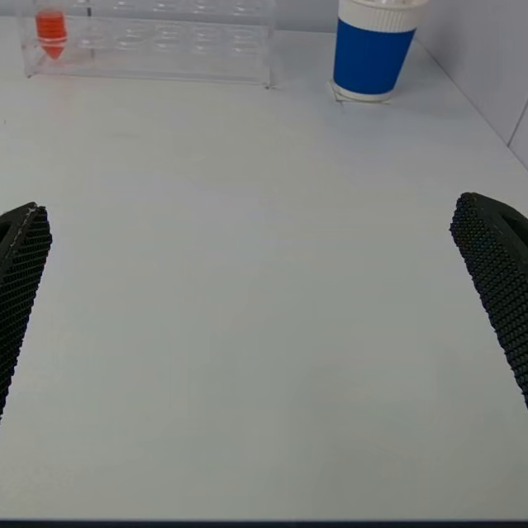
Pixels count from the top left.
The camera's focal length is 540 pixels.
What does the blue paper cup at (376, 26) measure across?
63 millimeters
